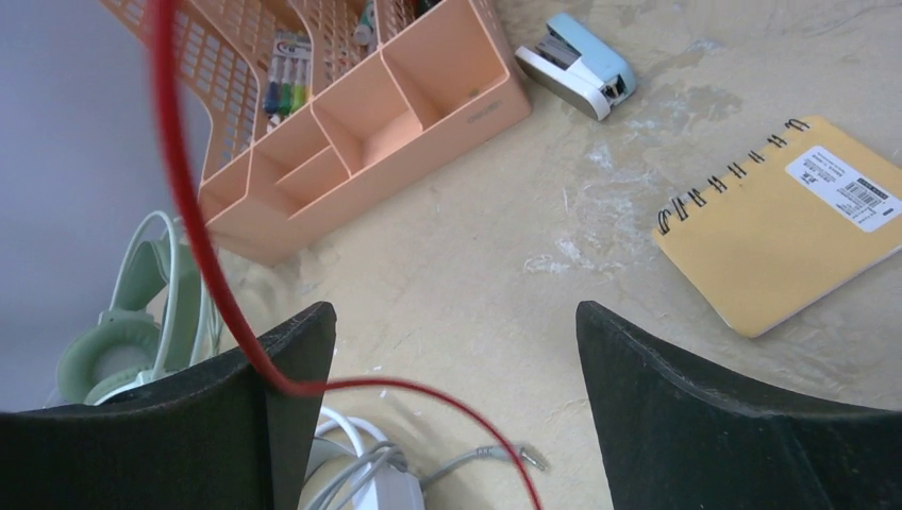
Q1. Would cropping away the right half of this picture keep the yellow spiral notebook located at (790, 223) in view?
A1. No

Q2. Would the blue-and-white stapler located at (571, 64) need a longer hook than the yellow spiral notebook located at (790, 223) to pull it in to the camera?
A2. Yes

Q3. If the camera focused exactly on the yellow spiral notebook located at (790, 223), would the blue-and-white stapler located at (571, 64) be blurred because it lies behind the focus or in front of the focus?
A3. Behind the focus

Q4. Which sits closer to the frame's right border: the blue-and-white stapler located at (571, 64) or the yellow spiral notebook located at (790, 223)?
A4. The yellow spiral notebook

